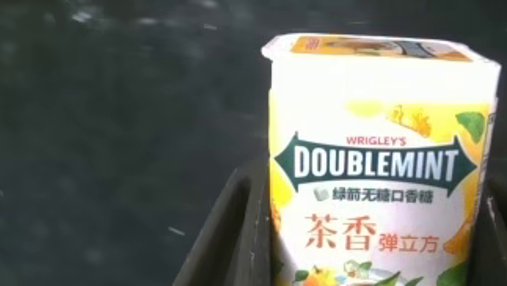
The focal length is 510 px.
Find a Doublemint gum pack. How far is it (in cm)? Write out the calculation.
Position in the image: (383, 102)
Endpoints: (271, 215), (472, 227)
Apparent size = sqrt((472 - 271)^2 + (227 - 215)^2) = 201 px
Real size: about 4.5 cm
Distance = focal length * real size / apparent size = 510 * 4.5 / 201 = 11.4 cm
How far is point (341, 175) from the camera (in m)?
0.109
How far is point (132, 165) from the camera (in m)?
0.185
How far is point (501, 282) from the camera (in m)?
0.105
